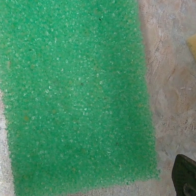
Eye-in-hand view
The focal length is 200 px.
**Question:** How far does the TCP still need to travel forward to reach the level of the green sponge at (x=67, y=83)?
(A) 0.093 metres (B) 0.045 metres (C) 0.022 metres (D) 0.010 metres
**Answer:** B

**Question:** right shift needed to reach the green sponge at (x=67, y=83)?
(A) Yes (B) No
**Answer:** B

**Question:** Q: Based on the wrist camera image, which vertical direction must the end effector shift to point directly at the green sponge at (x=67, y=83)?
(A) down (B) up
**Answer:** B

